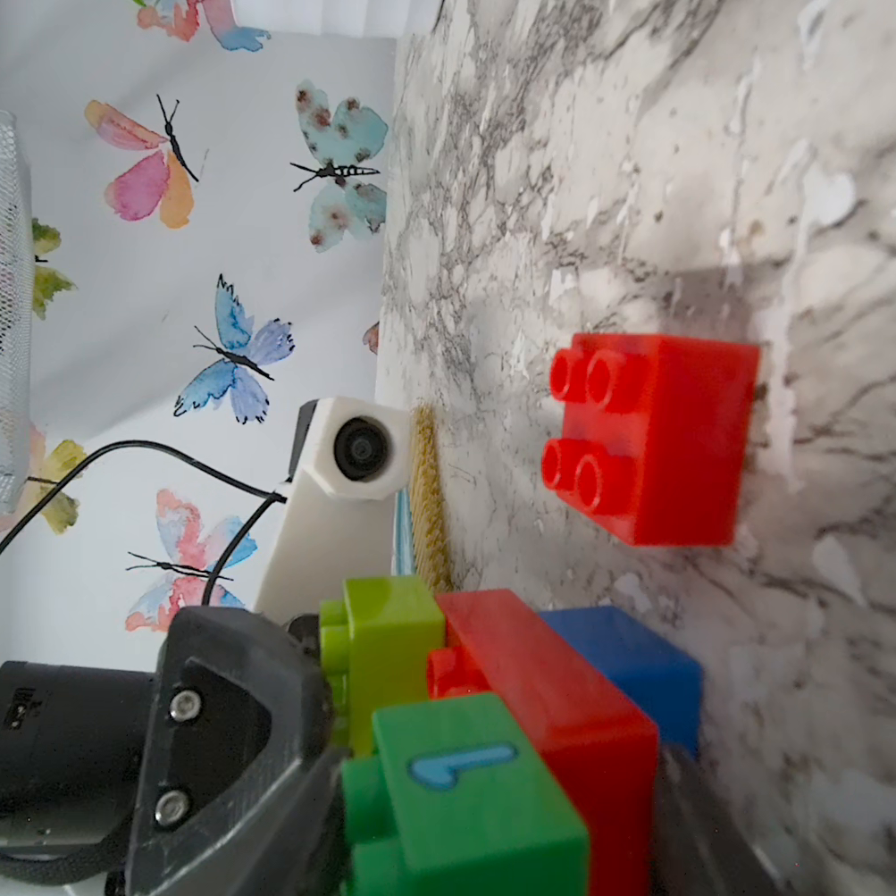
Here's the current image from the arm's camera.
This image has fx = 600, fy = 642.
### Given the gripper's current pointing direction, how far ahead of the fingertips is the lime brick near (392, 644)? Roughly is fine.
3 cm in the pointing direction.

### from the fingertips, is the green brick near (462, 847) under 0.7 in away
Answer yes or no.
no

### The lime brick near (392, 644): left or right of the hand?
Left for the lime brick near (392, 644).

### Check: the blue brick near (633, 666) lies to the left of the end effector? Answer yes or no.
no

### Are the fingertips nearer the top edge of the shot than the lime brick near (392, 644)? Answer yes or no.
No.

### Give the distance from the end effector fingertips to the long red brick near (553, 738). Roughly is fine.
My estimate: 2 cm.

